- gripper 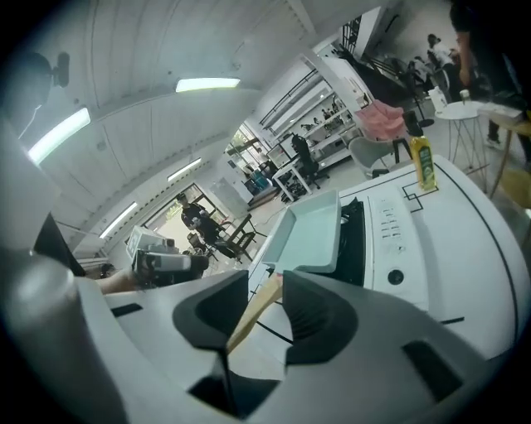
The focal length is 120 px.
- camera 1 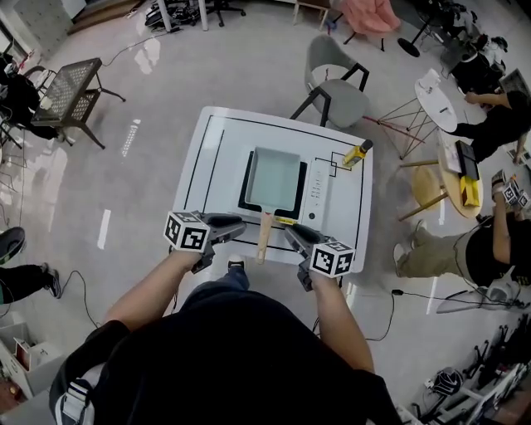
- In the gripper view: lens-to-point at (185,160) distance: 3.22 metres
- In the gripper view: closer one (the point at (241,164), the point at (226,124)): the point at (226,124)
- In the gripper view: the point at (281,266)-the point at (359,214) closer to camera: the point at (281,266)
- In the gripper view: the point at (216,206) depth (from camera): 5.04 metres
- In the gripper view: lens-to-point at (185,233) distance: 4.28 metres
